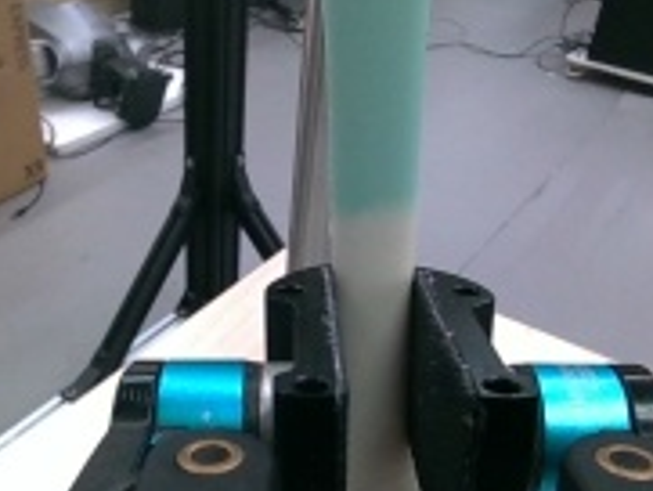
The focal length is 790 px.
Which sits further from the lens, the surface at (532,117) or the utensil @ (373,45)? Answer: The surface at (532,117) lies farther out.
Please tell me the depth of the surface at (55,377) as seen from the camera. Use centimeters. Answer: 139.5 cm.
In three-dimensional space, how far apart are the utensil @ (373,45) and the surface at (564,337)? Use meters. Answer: The distance is about 1.656 m.
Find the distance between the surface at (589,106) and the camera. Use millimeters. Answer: Estimated at 2873 mm.
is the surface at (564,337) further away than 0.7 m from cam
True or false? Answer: true
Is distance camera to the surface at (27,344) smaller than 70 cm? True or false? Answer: false
